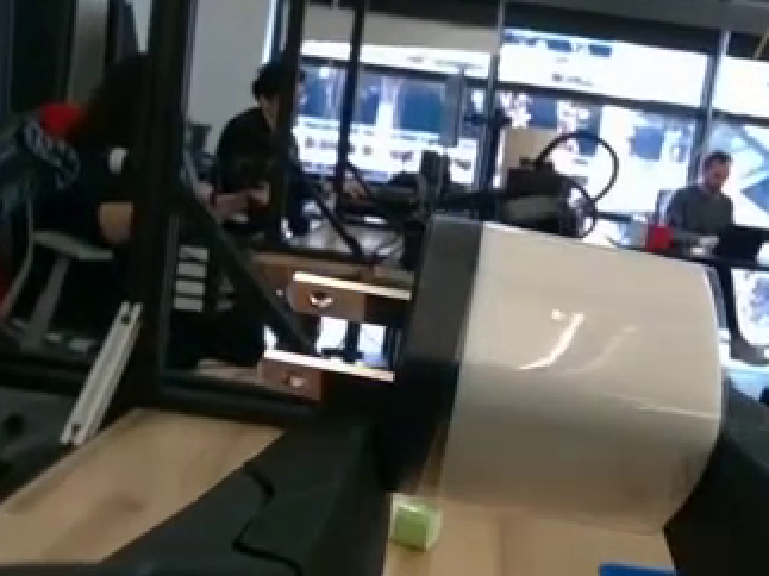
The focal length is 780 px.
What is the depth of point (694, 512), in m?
0.086
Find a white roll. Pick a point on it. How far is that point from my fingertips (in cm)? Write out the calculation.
Where the fingertips would meet: pixel (535, 405), depth ~ 10.9 cm
White roll: pixel (589, 396), depth ~ 8.5 cm
Ahead = object depth - fingertip depth = 8.5 - 10.9 = -2.4 cm
Right of the fingertips ~ 0.4 cm
Down from the fingertips ~ -0.5 cm
Straight-line distance = sqrt(ahead**2 + right**2 + down**2) = sqrt((-2.4)**2 + 0.4**2 + (-0.5)**2) = 2.5 cm
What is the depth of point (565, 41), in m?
4.317
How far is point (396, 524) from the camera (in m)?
0.586
